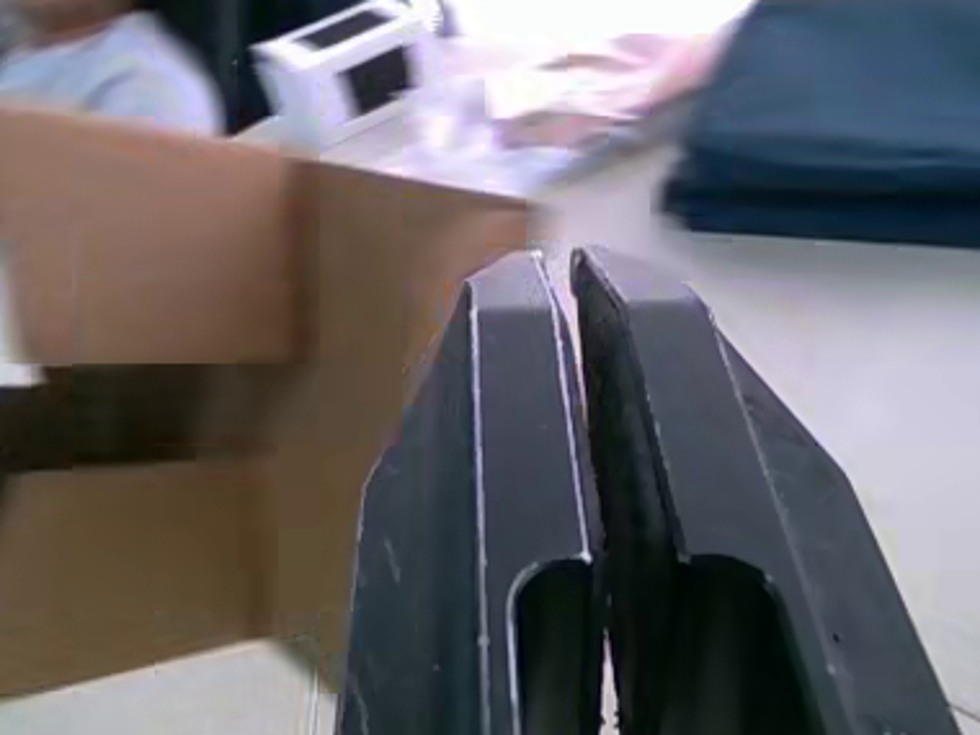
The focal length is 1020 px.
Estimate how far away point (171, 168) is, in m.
0.155
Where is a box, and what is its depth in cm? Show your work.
Pixel: (230, 305)
Edges: (58, 683), (160, 133)
Size in pixels = √((160 - 58)² + (683 - 133)²) = 559 px
Actual size ≈ 8.9 cm
Distance from the camera = focal length · actual size / size in pixels = 1020 · 8.9 / 559 = 16.2 cm
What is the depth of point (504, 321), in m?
0.077
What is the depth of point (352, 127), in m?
0.805
